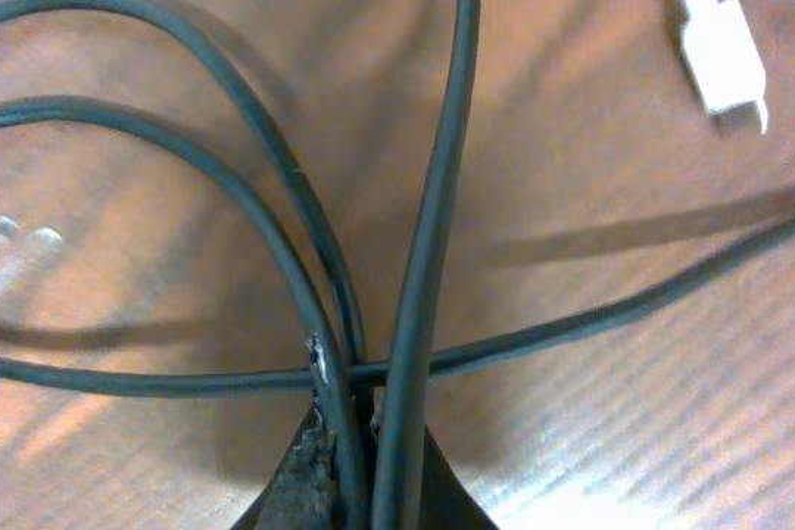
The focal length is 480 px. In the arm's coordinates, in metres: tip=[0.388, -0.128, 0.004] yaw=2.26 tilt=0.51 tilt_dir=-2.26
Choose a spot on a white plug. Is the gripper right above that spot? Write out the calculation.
White plug: pixel (717, 43)
Going straight down, the gripper lands at: (357, 423)
Error right in the picture ≈ 0.076 m
Error up in the picture ≈ 0.081 m
Picture right, in the arm's axes = (cos(yaw), sin(yaw)) = (cos(2.26), sin(2.26)) = (-0.636, 0.772)
Picture up, in the arm's axes = (-sin(yaw), cos(yaw)) = (-0.772, -0.636)
Move = error right * picture right + error up * picture up = 0.076 * (-0.636, 0.772) + 0.081 * (-0.772, -0.636) = (-0.111, 0.007) m
Goal = tip + move = (0.388, -0.128) + (-0.111, 0.007) = (0.277, -0.121) m
Length of the move = sqrt((-0.111)^2 + 0.007^2) = 0.111 m
Lined up (within 0.02 m)? 0.111 >= 0.02, so no
